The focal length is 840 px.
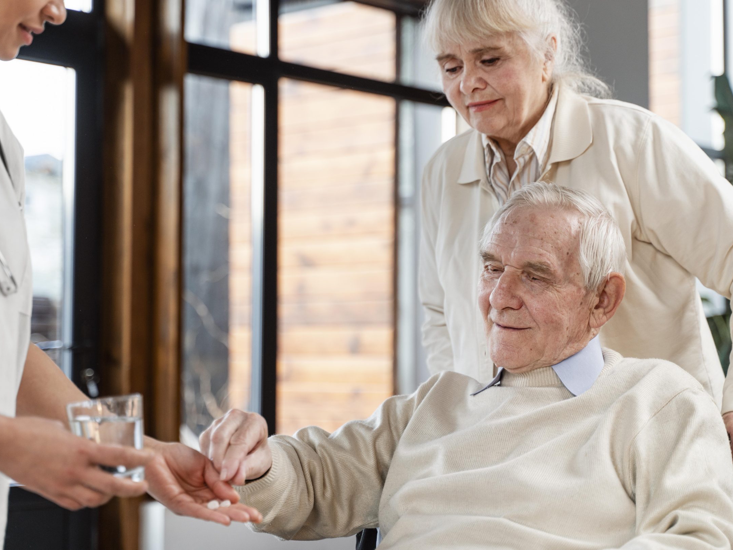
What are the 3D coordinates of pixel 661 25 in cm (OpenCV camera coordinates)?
(187, -158, 536)

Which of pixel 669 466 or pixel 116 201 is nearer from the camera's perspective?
pixel 669 466

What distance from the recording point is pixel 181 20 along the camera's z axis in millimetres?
3369

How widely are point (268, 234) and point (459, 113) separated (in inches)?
74.6

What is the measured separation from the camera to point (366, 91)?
4.24m

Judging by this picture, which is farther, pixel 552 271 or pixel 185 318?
pixel 185 318

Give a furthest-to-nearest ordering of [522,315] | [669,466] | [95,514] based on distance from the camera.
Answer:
[95,514], [522,315], [669,466]

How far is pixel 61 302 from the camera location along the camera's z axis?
3.30 meters

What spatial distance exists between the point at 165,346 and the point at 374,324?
143 centimetres

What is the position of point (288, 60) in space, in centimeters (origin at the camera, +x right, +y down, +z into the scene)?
(-36, -99, 389)

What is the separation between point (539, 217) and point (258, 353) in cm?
238

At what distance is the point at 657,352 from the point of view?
1849 millimetres

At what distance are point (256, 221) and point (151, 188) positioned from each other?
546 mm

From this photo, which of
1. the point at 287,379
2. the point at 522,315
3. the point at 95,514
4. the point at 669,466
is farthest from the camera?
the point at 287,379

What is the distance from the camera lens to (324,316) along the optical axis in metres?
4.31

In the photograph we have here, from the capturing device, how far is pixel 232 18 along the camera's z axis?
3795 millimetres

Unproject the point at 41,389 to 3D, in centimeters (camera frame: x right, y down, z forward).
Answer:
(-49, 17, 125)

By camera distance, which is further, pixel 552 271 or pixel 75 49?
pixel 75 49

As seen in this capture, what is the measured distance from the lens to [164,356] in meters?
3.35

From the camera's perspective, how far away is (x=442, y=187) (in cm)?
216

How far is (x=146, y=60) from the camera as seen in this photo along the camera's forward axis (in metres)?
3.38

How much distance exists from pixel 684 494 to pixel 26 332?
3.30 feet

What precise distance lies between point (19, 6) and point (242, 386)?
289 centimetres
